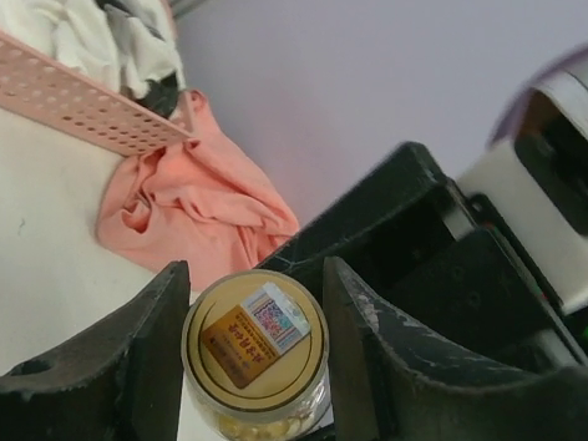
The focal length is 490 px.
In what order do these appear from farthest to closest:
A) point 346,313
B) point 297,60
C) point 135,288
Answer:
point 297,60, point 135,288, point 346,313

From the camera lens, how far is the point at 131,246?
465 mm

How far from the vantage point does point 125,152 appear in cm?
52.3

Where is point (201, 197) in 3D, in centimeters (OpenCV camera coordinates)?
(-11.2, -2.8, 57.9)

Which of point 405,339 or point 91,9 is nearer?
point 405,339

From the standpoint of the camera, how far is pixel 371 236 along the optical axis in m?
0.179

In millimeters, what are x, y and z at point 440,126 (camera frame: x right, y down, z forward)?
(202, -131, 685)

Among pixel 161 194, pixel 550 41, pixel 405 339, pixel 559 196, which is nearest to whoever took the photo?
pixel 405 339

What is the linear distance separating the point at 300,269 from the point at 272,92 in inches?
24.96

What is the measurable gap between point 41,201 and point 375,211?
13.34 inches

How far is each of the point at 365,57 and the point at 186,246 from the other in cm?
39.3

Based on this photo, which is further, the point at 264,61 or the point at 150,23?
the point at 264,61

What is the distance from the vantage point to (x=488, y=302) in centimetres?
16.5

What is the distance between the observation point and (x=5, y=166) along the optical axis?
38.5 centimetres

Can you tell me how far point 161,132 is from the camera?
502 mm

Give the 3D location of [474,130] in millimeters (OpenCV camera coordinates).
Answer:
(243, -123, 670)

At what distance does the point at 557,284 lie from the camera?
163 millimetres

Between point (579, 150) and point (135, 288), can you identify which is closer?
point (579, 150)

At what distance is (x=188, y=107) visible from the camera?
0.538 meters

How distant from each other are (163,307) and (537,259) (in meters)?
0.125

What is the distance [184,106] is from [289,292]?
1.532 ft

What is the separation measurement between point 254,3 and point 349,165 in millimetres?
316

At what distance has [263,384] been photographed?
0.121 m
